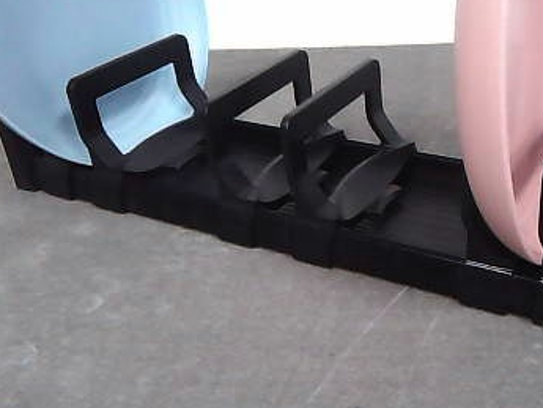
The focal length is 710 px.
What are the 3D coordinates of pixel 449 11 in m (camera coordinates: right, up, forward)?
(0.170, 0.182, 0.685)

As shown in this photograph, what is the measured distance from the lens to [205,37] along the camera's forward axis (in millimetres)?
542

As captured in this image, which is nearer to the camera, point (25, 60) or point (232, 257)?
point (232, 257)

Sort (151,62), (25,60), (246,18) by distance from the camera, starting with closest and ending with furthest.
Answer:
(25,60) → (151,62) → (246,18)

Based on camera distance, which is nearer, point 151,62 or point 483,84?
point 483,84

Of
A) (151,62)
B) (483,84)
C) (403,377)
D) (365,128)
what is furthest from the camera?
(365,128)

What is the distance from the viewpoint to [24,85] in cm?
44.7

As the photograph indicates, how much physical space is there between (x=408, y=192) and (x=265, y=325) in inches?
5.60

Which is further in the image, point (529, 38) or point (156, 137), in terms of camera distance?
point (156, 137)

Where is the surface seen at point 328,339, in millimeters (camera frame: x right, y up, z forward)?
(26, -63, 324)

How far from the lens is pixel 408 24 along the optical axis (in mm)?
696

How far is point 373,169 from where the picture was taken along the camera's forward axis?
425mm

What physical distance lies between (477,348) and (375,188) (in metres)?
0.13

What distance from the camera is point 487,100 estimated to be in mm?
249

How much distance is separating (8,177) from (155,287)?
18.8 centimetres

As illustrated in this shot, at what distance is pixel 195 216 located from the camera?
0.42 m

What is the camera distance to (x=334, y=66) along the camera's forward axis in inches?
26.20

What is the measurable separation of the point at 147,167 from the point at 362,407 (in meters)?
0.24

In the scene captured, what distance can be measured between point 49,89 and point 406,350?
283mm

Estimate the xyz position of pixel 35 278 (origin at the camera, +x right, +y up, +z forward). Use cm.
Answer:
(-12.6, -4.0, 39.5)

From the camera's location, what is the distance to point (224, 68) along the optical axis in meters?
0.68

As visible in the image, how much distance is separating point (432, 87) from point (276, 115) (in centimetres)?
13.7

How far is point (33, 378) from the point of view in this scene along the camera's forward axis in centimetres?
32.1
